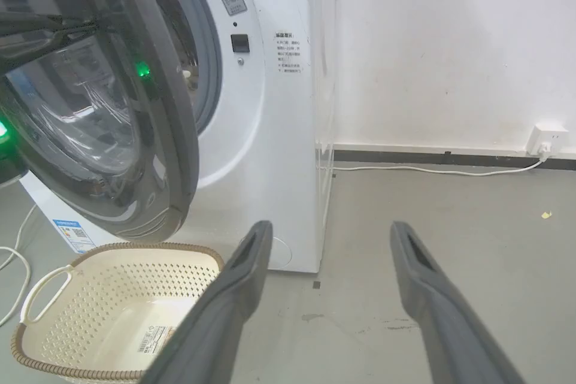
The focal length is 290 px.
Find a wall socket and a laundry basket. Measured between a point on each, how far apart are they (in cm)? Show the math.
Wall socket: pixel (548, 132), depth ≈ 91.7 cm
Laundry basket: pixel (93, 339), depth ≈ 55.2 cm
Difference in the image plane ≈ 127.3 cm
Depth difference = 91.7 - 55.2 = 36.5 cm
Distance = sqrt(difference in the image plane^2 + depth difference^2) = sqrt(127.3^2 + 36.5^2) = 132.4 cm
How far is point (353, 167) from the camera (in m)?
1.051
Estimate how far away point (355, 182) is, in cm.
98.4
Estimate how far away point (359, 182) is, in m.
0.984
